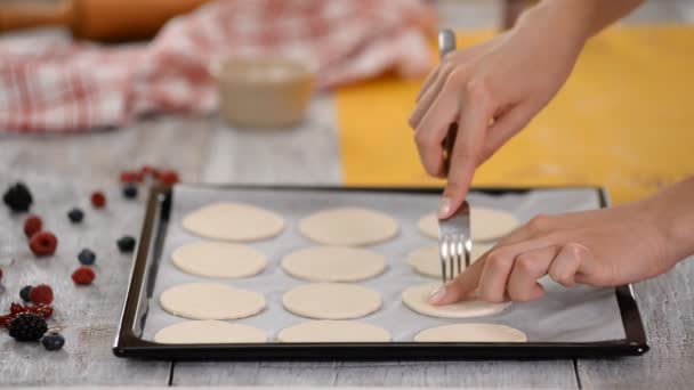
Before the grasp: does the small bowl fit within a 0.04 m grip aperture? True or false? False
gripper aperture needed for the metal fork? 0.03 m
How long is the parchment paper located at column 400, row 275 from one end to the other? 0.38 m
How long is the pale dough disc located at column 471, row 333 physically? 0.09 m
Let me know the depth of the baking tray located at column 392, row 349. 1.25 m
